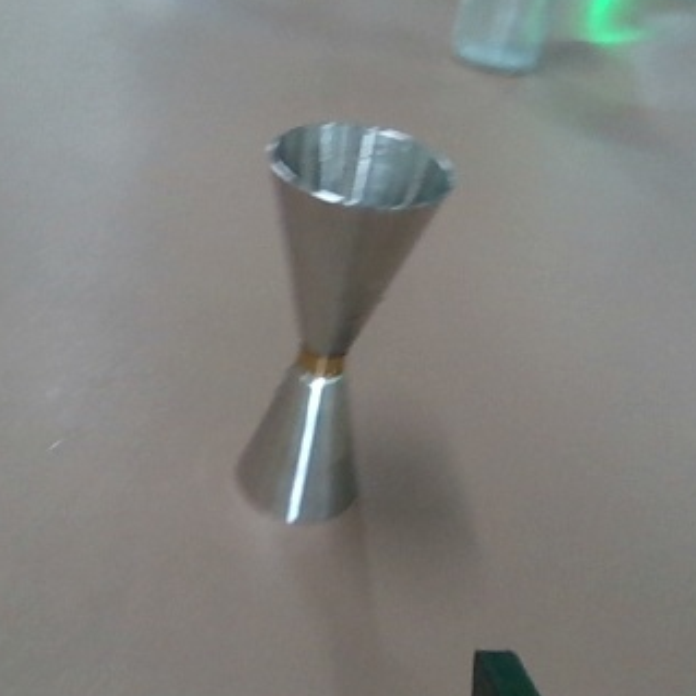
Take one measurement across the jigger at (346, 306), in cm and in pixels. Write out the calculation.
True span ~ 12.2 cm
Edge pixels: (327, 517), (364, 126)
Span in pixels = sqrt((364 - 327)**2 + (517 - 126)**2) = 393 px
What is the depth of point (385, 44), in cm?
70.0
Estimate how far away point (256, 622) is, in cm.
23.9
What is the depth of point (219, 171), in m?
0.466
